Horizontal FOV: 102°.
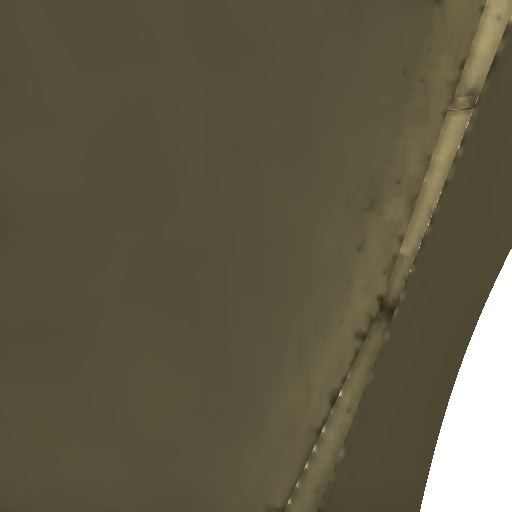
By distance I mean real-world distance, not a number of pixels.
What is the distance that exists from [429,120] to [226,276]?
915 mm

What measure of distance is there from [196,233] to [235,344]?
0.366 ft

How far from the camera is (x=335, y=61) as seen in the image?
0.553 ft

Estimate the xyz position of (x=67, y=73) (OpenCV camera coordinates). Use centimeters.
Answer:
(-5.7, -5.5, 6.3)

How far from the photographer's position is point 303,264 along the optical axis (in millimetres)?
242

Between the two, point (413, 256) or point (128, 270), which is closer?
point (128, 270)

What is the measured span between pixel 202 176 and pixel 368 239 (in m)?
0.484

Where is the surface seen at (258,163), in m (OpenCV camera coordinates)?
(0.002, -0.061, 0.136)

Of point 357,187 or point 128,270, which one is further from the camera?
point 357,187

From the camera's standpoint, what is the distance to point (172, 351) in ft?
0.419

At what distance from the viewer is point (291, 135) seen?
154 millimetres

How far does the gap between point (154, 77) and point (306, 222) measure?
0.167 meters

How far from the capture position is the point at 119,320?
9.7cm

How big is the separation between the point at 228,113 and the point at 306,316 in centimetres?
27.3

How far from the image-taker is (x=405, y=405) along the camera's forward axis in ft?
0.080

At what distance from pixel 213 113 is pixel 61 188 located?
2.85 inches

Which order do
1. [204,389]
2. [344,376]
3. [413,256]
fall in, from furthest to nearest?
[413,256] → [344,376] → [204,389]

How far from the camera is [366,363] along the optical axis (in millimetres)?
1321

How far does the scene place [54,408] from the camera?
0.286ft

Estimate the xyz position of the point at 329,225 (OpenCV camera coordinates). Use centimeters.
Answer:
(9.5, -3.9, 26.9)

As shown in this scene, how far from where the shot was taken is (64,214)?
0.072m

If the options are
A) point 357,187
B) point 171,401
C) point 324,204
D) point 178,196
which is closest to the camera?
point 178,196
